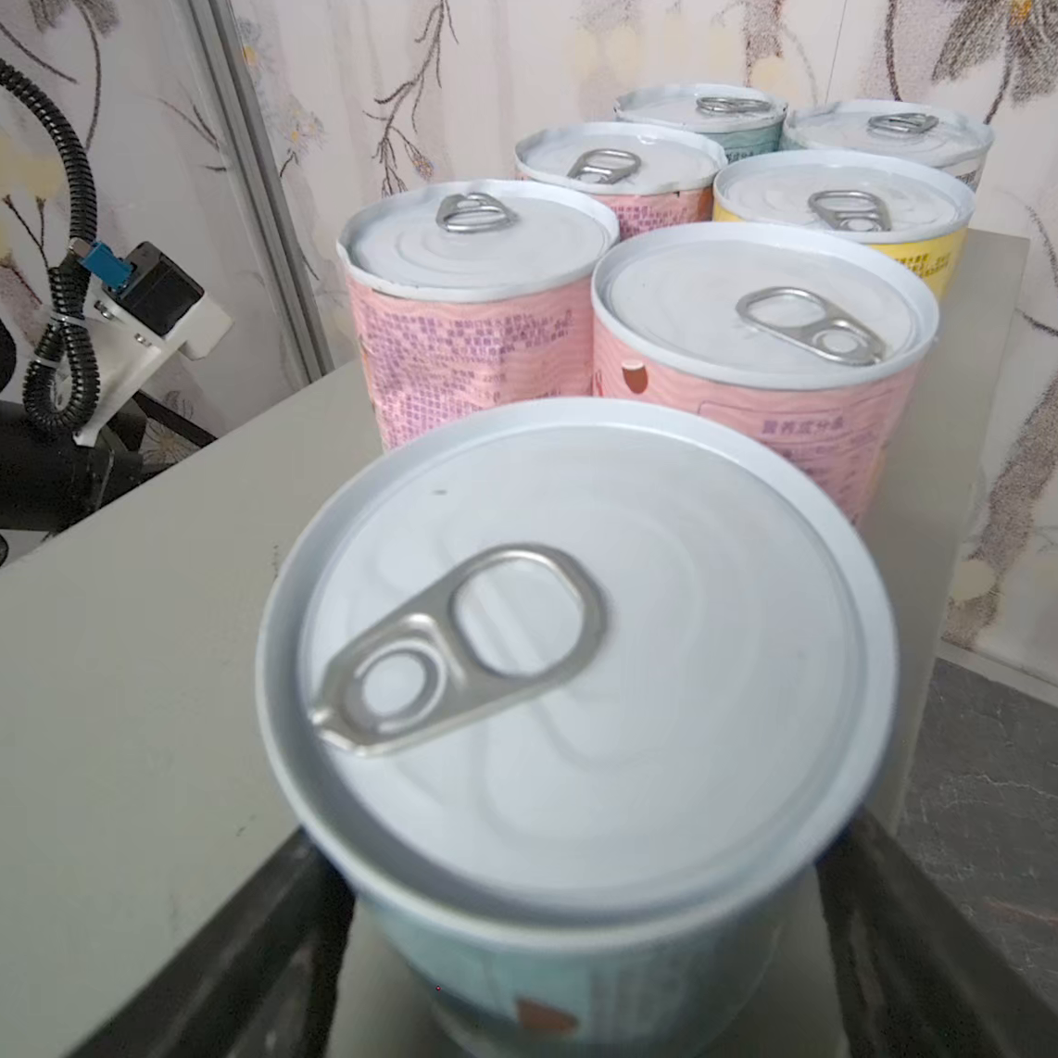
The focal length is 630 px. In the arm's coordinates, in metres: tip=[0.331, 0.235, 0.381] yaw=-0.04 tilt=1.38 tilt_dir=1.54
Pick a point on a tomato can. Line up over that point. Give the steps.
Tomato can: at (761, 326)
Where the gripper would land: (577, 838)
Error right in the picture ≈ 0.039 m
Error up in the picture ≈ 0.078 m
Picture right, in the arm's axes = (cos(yaw), sin(yaw)) = (cos(-0.04), sin(-0.04)) = (0.999, -0.040)
Picture up, in the arm's axes = (-sin(yaw), cos(yaw)) = (0.040, 0.999)
Move = error right * picture right + error up * picture up = 0.039 * (0.999, -0.040) + 0.078 * (0.040, 0.999) = (0.042, 0.076) m
Goal = tip + move = (0.331, 0.235) + (0.042, 0.076) = (0.373, 0.311) m
Distance to move = sqrt(0.042^2 + 0.076^2) = 0.087 m
Lined up to begin with (within 0.02 m)? 0.087 >= 0.02, so no
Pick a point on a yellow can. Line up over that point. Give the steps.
Yellow can: at (878, 198)
Where the gripper would land: (577, 838)
Error right in the picture ≈ 0.089 m
Error up in the picture ≈ 0.150 m
Picture right, in the arm's axes = (cos(yaw), sin(yaw)) = (cos(-0.04), sin(-0.04)) = (0.999, -0.040)
Picture up, in the arm's axes = (-sin(yaw), cos(yaw)) = (0.040, 0.999)
Move = error right * picture right + error up * picture up = 0.089 * (0.999, -0.040) + 0.150 * (0.040, 0.999) = (0.095, 0.146) m
Goal = tip + move = (0.331, 0.235) + (0.095, 0.146) = (0.426, 0.381) m
Distance to move = sqrt(0.095^2 + 0.146^2) = 0.174 m
Lined up to begin with (within 0.02 m)? 0.174 >= 0.02, so no
